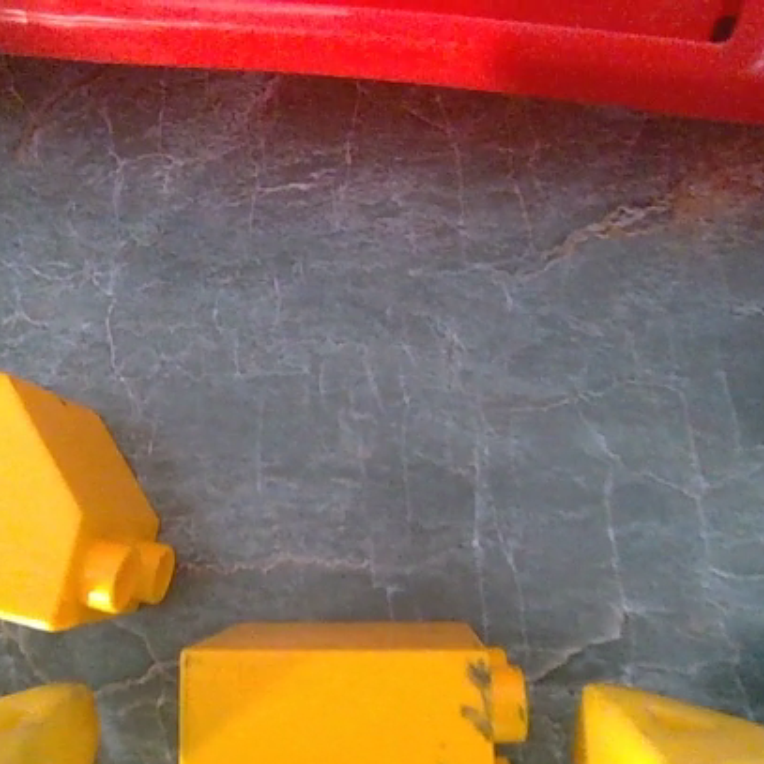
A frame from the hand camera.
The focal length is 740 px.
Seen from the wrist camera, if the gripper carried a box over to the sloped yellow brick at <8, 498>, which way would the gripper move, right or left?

left

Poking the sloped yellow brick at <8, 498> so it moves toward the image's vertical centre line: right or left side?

left

